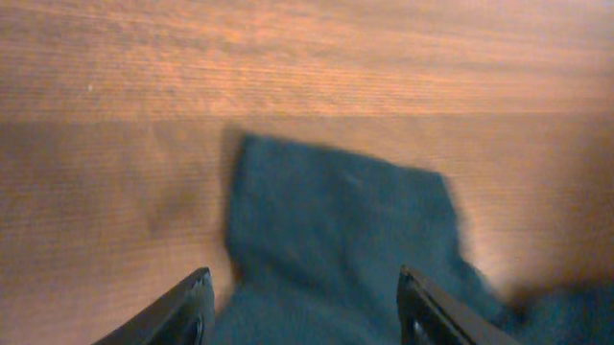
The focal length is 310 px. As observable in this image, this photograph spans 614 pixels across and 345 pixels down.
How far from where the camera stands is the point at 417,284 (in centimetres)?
8.0

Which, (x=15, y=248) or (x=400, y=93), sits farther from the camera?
(x=400, y=93)

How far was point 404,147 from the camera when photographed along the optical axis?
0.185m

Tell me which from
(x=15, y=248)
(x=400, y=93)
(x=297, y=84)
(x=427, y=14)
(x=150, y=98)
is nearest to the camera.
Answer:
(x=15, y=248)

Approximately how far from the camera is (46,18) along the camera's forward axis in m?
0.134

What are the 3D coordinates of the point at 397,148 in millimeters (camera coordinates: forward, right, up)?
(183, 52, 15)

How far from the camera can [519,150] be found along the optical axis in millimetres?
219

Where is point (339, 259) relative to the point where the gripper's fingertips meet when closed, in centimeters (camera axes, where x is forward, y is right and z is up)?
(6.0, 1.6, -0.9)

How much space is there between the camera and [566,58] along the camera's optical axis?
0.264 metres

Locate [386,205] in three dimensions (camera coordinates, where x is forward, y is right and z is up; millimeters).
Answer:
(171, 43, -18)

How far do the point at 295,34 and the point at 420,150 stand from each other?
100 mm

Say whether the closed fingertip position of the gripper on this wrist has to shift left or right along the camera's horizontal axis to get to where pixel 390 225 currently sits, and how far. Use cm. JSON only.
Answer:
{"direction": "right", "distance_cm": 4.6}

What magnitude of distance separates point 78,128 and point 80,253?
0.168ft

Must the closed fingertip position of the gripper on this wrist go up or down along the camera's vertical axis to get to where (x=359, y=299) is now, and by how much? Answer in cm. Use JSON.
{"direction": "down", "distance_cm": 2.9}

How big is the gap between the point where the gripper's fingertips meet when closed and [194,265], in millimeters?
61

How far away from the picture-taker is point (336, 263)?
0.506ft

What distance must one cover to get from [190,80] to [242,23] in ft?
0.145

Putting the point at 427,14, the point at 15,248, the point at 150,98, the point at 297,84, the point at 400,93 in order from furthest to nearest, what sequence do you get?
the point at 427,14 > the point at 400,93 > the point at 297,84 > the point at 150,98 > the point at 15,248

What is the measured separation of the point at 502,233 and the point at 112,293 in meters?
0.214

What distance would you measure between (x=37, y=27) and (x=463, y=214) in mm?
235

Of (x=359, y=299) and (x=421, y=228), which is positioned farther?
(x=421, y=228)

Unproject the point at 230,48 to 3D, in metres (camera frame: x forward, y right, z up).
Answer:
(0.160, -0.040, 0.065)

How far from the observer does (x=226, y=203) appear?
0.470ft

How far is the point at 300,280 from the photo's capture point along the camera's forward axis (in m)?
0.147

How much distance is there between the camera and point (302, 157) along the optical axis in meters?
0.161

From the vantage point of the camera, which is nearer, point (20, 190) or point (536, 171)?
point (20, 190)

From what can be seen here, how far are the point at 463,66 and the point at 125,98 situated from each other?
0.694ft
